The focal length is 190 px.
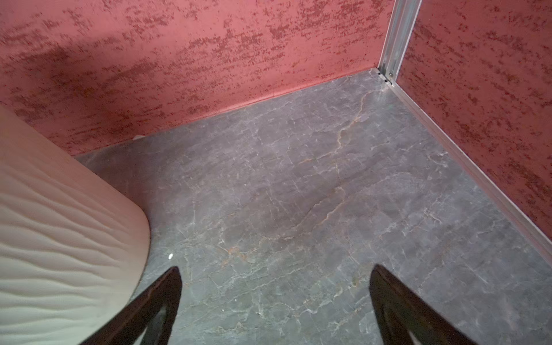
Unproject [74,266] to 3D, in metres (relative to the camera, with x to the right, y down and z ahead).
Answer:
(-0.202, 0.094, 0.197)

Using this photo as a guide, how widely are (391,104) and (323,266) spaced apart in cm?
30.7

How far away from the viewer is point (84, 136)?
18.24 inches

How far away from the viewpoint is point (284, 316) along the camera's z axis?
22.5cm

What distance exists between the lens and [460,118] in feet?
1.104

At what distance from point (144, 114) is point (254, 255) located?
1.301 feet

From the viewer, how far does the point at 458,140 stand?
350 mm

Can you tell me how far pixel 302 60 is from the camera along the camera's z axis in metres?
0.425

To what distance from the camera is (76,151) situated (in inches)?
19.16

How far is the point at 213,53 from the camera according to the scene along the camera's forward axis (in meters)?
0.377

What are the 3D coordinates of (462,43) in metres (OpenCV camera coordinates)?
(0.298, -0.182, 0.304)

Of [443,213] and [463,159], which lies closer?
[443,213]

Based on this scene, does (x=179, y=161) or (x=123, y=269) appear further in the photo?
(x=179, y=161)

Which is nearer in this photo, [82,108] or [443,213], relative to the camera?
[443,213]

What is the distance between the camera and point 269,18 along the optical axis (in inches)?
13.92

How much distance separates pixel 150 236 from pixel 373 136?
0.406 metres

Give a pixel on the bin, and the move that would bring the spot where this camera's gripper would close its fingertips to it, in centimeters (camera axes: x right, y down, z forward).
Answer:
(59, 223), offset (-20.4, 0.0, 9.2)
